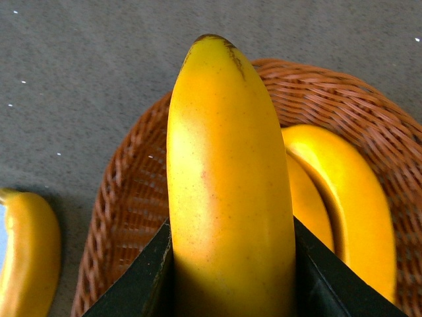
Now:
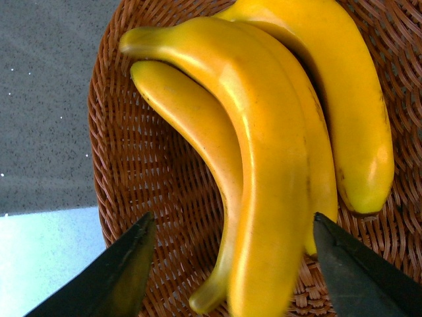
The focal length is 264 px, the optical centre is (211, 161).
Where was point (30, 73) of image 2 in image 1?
[44, 96]
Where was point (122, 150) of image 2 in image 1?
[123, 234]
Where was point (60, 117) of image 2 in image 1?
[60, 155]
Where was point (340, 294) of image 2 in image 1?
on the gripper
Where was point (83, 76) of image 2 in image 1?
[100, 122]
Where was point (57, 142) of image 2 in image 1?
[46, 180]
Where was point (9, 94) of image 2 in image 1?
[13, 107]
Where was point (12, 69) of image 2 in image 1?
[26, 84]
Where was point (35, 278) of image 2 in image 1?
out of view
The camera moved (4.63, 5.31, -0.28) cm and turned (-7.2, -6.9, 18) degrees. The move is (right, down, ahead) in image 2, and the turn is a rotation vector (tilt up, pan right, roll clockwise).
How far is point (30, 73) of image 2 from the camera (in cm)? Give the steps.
In image 1: (44, 96)
Lens distortion: small
Corrected for the turn = (44, 96) rotated by (7.2, 6.9, -18) degrees = (66, 115)
Disparity in y = 115 − 73 = 42 px
Pixels from centre = 115 − 161 = -46 px
Depth = (focal length × move down − pixels from centre × move ahead) ÷ disparity = (264 × 5.31 − (-46) × (-0.28)) ÷ 42 = (1401.84 − 12.88) ÷ 42 = 1388.96 ÷ 42 = 33.1 cm
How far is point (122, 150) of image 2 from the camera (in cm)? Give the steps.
In image 1: (123, 234)
Lens distortion: small
Corrected for the turn = (123, 234) rotated by (7.2, 6.9, -18) degrees = (179, 216)
Disparity in y = 216 − 150 = 66 px
Pixels from centre = 216 − 161 = 55 px
Depth = (focal length × move down − pixels from centre × move ahead) ÷ disparity = (264 × 5.31 − 55 × (-0.28)) ÷ 66 = (1401.84 − (-15.4)) ÷ 66 = 1417.24 ÷ 66 = 21.5 cm
